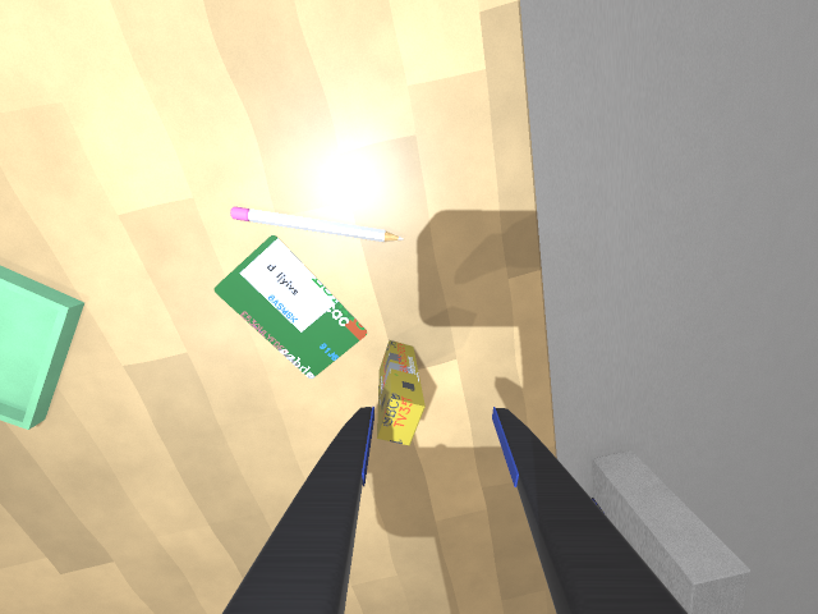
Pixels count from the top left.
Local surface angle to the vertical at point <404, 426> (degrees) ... 90°
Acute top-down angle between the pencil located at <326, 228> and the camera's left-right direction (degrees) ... 9°
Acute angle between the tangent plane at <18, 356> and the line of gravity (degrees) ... 90°
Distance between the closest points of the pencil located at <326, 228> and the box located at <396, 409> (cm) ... 7 cm
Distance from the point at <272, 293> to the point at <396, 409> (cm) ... 11 cm
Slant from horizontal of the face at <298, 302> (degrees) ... 0°
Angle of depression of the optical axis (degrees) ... 72°
